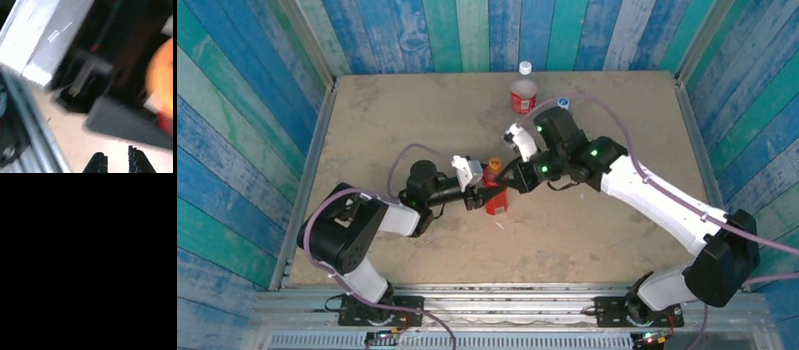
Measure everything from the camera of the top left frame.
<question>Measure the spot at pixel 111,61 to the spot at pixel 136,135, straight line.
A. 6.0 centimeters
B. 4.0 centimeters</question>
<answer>B. 4.0 centimeters</answer>
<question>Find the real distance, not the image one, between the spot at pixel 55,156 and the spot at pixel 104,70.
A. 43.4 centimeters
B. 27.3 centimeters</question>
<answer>B. 27.3 centimeters</answer>
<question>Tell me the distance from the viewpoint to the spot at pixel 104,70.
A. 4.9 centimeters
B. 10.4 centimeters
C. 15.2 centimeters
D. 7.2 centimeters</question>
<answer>C. 15.2 centimeters</answer>
